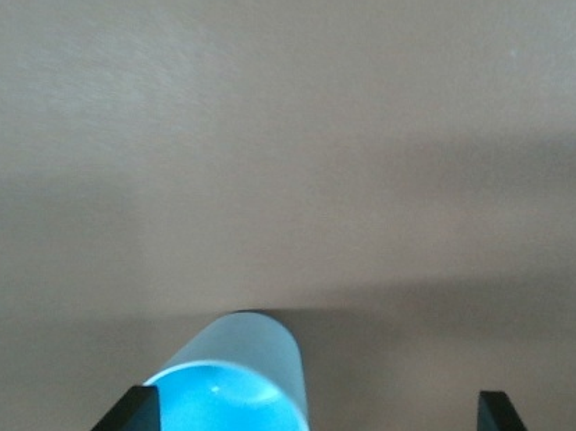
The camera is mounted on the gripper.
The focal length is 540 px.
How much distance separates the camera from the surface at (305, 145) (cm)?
Looks like 27.5 centimeters.
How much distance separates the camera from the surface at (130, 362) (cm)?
Looks like 30.5 centimeters.
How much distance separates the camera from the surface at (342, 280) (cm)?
Looks like 28.5 centimeters.
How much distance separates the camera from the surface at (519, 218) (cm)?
Looks like 27.0 centimeters.
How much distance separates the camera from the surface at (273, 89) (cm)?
Looks like 27.2 centimeters.
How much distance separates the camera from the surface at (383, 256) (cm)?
Looks like 28.1 centimeters.
